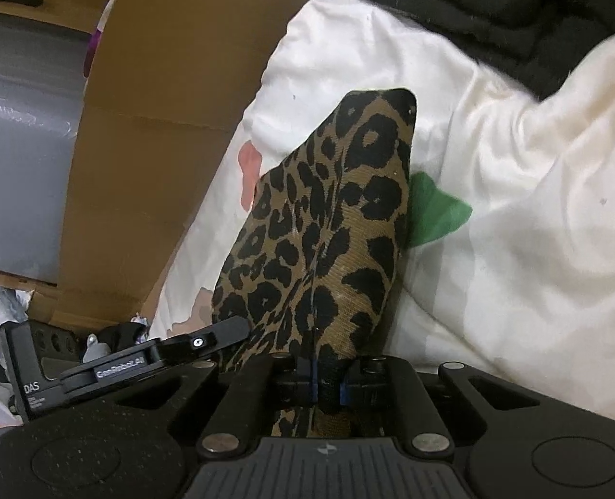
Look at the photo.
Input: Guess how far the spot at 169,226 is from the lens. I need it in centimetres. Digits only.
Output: 52.3
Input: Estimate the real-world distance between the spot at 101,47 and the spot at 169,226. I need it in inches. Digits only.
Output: 12.0
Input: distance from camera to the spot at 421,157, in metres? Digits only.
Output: 0.170
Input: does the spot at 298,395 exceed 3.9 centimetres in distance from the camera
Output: yes
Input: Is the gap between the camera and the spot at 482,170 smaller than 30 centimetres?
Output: yes
